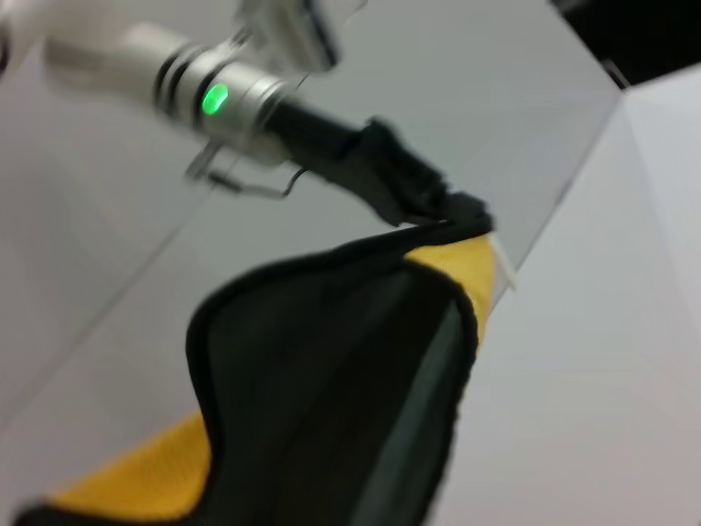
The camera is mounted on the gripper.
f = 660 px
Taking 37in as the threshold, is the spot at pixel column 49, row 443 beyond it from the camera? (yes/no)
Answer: no
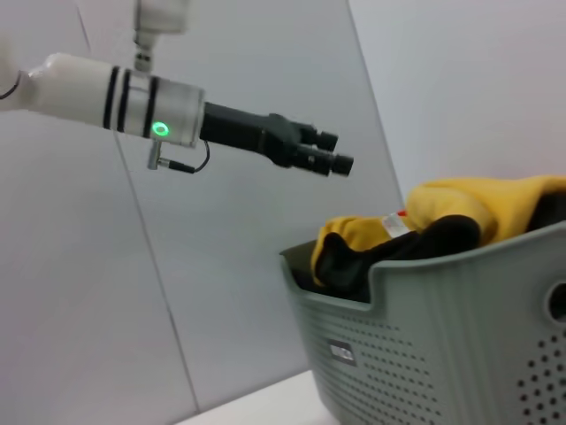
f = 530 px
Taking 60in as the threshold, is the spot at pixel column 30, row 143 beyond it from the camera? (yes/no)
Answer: no
